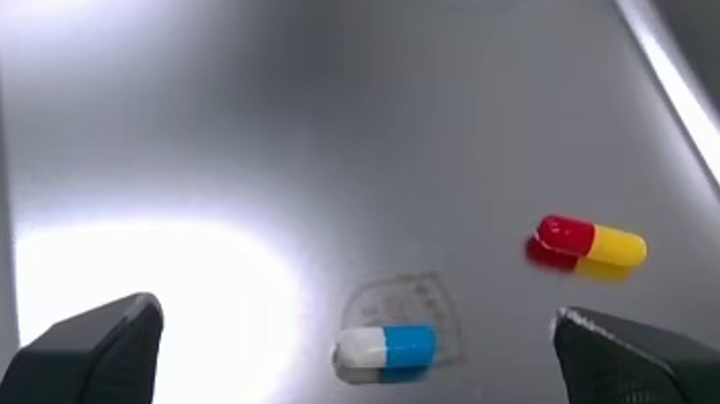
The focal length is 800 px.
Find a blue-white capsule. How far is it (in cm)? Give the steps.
Position in the image: (368, 347)
Opposite edges: (337, 346), (435, 346)
Size in pixels = 435 - 337 = 98 px
Physical size ≈ 1.9 cm
Depth = focal length × physical size / size in pixels = 800 × 1.9 / 98 = 15.5 cm
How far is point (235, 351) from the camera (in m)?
0.15
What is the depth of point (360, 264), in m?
0.17
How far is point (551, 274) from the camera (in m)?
0.17
